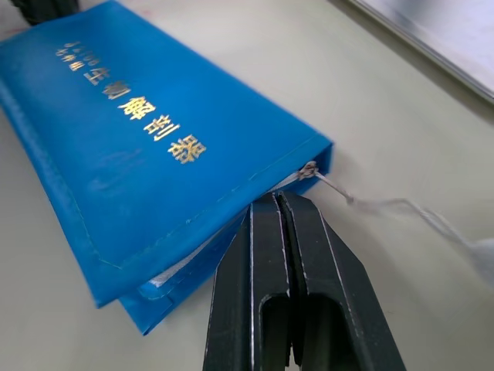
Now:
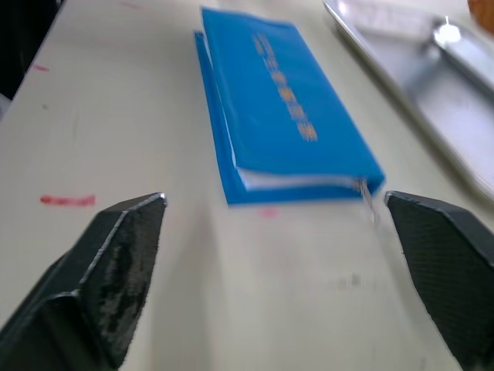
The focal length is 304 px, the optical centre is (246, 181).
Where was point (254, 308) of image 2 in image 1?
out of view
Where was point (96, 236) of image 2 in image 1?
on the gripper
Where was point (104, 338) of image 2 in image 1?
on the gripper
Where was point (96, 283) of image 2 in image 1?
on the gripper
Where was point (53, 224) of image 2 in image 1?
out of view
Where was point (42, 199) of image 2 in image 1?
out of view
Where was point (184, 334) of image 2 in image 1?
out of view
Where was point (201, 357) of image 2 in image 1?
out of view
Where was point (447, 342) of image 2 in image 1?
on the gripper
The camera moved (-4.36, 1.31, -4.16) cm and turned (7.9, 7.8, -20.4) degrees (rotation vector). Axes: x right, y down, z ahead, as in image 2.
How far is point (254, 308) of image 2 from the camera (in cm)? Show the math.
In image 1: out of view, so can't triangulate
Estimated depth ≈ 11.9 cm
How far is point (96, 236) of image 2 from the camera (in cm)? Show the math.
In image 1: it moves with the camera, so can't triangulate
Estimated depth ≈ 6.4 cm
